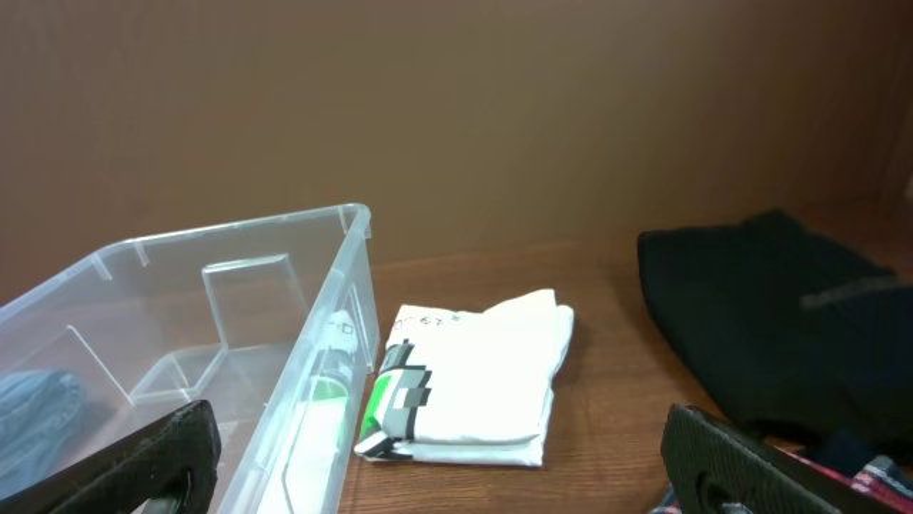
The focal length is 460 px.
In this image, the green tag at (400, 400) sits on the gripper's left.
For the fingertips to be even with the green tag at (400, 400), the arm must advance 7 in.
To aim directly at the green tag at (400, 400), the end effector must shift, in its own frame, down.
